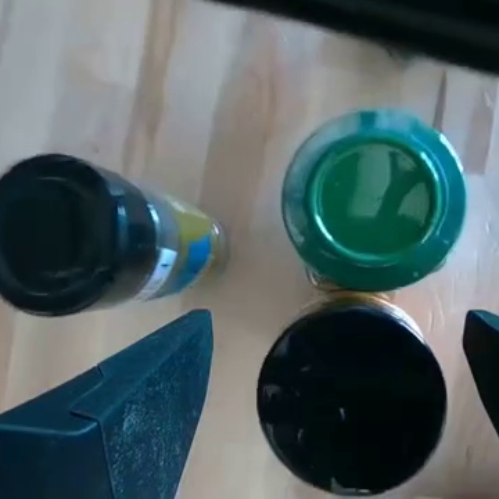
- The black-topped jar located at <92, 243> closer than 3.1 cm to the fingertips? True or false?
= false
- find the forward offset of the black lid located at <49, 219> from the fingertips along the gripper's axis
Give it in cm.
= 1.7
- Is the green-topped jar located at <372, 189> within 1 cm of the gripper's line of approach? True or false?
= false
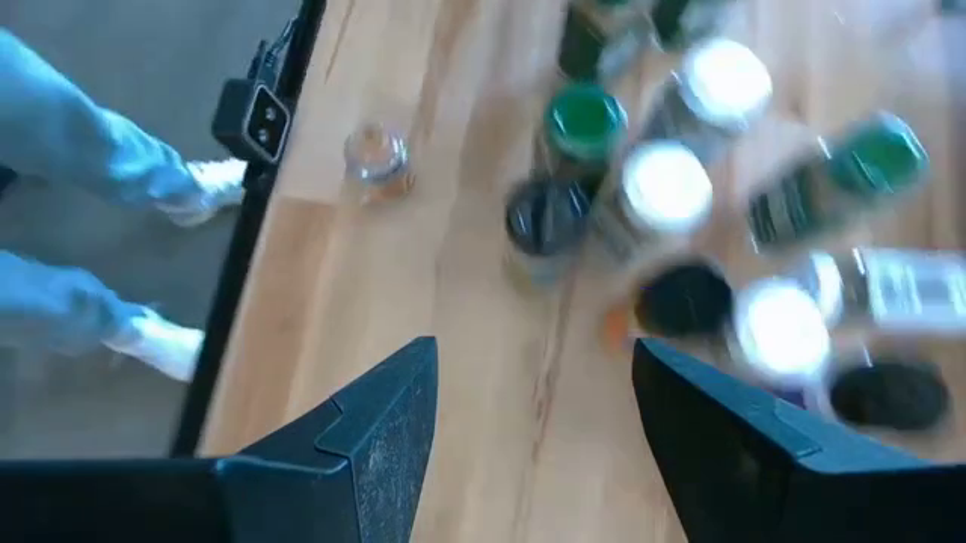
- The green-lidded jar located at <856, 175> closer than 30 cm to the fingertips? True or false?
= true
- find the forward offset of the white-topped jar located at <652, 210> from the fingertips along the gripper's axis
Give it in cm.
= 15.3
- Is the white-topped jar located at <652, 210> within 3 cm of the gripper's line of approach? True or false?
= false
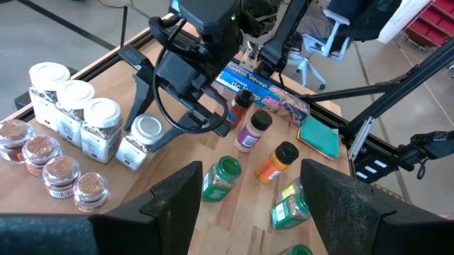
- The white-capped spice jar located at <135, 155> closer than 50 cm to the fingertips? True or false?
= true
- find the forward offset of the green-lidded jar located at <224, 172> from the fingertips along the gripper's axis
Give it in cm.
= 23.6
